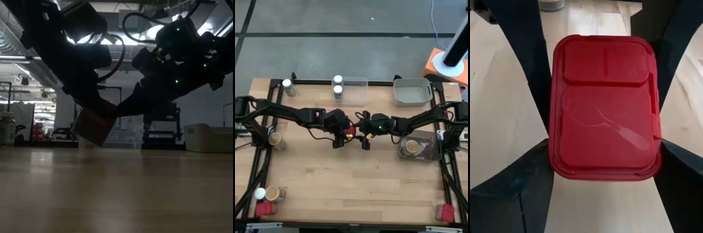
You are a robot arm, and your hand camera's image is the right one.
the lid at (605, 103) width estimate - 1.7in.
